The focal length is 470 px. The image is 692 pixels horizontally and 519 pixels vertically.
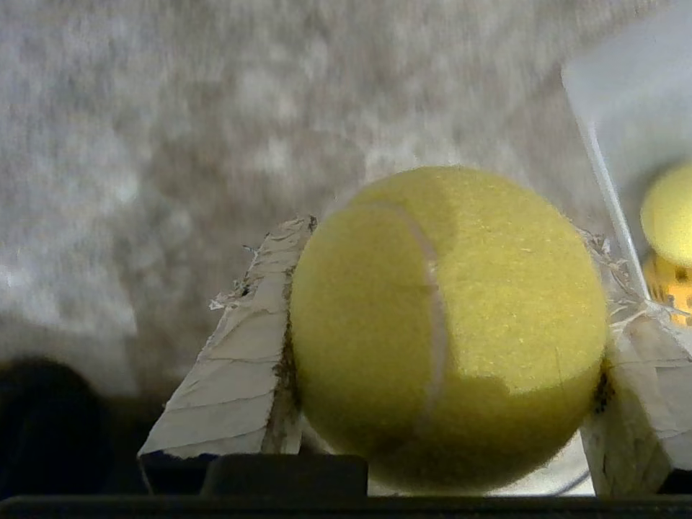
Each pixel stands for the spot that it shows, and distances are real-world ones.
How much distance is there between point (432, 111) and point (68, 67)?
0.207 meters

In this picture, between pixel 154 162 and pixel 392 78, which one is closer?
pixel 392 78

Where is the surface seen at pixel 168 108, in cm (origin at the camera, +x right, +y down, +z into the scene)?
(-10.4, -8.9, 28.6)

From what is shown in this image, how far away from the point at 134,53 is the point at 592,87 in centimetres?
26.1

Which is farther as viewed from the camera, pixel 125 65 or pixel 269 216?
pixel 269 216

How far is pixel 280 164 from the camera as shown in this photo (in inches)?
12.04

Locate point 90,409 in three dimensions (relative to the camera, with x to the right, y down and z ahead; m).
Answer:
(-0.245, 0.146, 0.475)

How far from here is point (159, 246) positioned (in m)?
0.355

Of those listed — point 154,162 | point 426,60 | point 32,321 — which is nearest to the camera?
point 426,60

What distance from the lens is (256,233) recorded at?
34.2 centimetres

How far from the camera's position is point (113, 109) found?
28.9 centimetres

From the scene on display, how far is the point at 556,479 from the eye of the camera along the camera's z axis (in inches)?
22.44

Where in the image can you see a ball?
(448, 324)

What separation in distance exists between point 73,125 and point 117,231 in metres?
0.080

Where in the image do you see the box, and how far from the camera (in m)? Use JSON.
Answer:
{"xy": [650, 108], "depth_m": 0.266}

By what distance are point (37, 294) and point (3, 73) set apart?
0.181m

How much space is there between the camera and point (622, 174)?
0.295m

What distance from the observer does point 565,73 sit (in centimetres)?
25.6

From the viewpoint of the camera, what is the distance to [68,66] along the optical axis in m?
0.274
